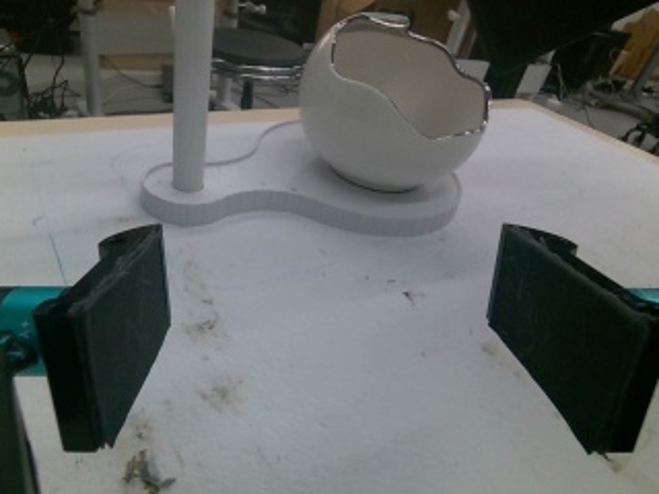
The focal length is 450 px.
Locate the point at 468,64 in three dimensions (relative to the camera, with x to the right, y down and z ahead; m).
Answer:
(0.668, -0.884, 2.226)

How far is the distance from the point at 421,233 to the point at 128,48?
1763 millimetres

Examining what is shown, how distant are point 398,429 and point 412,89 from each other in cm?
26.9

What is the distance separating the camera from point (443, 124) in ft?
1.167

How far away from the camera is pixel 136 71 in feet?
7.406

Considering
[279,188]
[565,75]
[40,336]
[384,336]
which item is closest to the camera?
[40,336]

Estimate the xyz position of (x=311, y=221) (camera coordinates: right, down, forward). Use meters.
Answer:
(-0.013, -0.017, 0.306)

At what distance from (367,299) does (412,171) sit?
0.321 feet

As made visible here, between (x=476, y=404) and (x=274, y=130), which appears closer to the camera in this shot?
(x=476, y=404)

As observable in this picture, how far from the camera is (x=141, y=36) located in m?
1.667

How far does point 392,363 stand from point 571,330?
0.145m

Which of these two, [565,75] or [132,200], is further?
[565,75]

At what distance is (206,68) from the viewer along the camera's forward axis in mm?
243

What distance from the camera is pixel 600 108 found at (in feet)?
11.747

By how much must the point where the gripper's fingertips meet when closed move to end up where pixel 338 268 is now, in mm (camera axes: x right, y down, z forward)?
(5, 6, 157)

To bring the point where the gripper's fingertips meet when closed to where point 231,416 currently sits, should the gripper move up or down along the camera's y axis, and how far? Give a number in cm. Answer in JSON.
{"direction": "down", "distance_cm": 6.1}

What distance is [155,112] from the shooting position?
6.479 feet

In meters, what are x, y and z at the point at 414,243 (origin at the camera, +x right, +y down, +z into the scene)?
(0.058, -0.002, 0.313)

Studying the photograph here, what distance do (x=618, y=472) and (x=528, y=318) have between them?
15.8cm

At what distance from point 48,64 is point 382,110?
2519 millimetres

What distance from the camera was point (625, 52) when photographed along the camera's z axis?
3836mm

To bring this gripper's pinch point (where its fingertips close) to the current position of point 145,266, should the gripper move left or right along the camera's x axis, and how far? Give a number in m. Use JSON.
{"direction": "left", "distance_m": 0.035}

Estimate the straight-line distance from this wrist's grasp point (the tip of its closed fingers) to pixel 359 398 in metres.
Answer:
0.105

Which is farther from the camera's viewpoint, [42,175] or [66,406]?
[42,175]

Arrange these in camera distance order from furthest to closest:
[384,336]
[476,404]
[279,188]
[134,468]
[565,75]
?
[565,75]
[279,188]
[384,336]
[476,404]
[134,468]

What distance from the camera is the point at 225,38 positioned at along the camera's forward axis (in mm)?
1158

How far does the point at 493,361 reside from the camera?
9.33 inches
